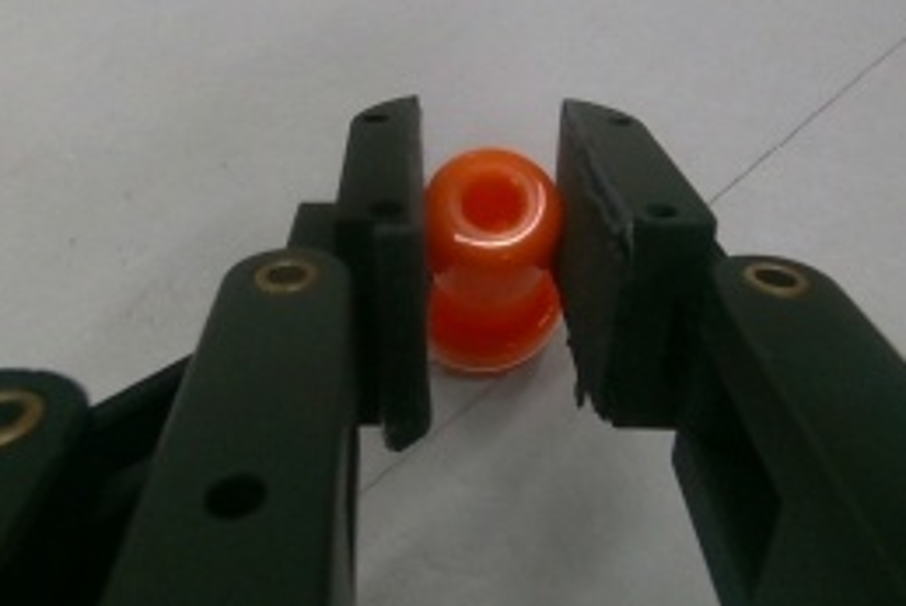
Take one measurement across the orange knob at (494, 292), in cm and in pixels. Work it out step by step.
True size: about 3.2 cm
Edge pixels: (494, 152), (494, 373)
Size in pixels = 373 - 152 = 221 px
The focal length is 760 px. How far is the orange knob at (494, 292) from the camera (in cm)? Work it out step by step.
Depth = focal length * true size / size in pixels = 760 * 3.2 / 221 = 11.0 cm
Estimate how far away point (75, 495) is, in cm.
5.9
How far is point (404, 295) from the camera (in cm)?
8.2
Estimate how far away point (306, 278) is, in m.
0.079
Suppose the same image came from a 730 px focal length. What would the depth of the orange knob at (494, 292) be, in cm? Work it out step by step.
Depth = focal length * true size / size in pixels = 730 * 3.2 / 221 = 10.6 cm
